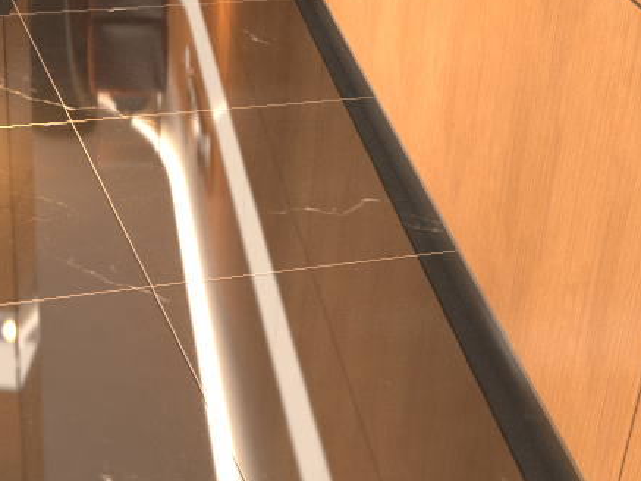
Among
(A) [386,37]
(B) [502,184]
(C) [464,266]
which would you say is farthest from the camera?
(A) [386,37]

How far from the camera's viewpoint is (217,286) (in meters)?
3.08

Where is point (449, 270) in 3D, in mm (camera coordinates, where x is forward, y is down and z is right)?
(3234, 74, 316)

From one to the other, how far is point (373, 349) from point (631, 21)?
40.4 inches

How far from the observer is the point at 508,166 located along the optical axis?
109 inches

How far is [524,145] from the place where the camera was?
266cm

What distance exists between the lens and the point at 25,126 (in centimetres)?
381

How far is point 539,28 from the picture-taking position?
8.43 feet

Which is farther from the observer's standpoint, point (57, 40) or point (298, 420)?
point (57, 40)

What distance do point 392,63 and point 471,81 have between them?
76cm

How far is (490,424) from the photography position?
2681 millimetres

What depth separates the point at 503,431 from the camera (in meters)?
2.66

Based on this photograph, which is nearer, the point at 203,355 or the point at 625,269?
the point at 625,269

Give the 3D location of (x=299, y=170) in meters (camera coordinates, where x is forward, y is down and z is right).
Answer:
(3.68, -0.20, -0.06)

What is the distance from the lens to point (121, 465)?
2463 mm

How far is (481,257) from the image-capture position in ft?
9.67

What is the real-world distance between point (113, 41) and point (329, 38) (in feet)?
2.52

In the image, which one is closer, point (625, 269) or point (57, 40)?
point (625, 269)

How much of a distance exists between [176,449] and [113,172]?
125cm

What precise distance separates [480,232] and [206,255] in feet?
2.27

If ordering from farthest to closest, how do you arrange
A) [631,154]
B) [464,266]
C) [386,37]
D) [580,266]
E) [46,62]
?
[46,62]
[386,37]
[464,266]
[580,266]
[631,154]

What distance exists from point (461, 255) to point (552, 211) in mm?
789

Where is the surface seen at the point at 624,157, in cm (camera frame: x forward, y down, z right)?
(219, -14, 50)
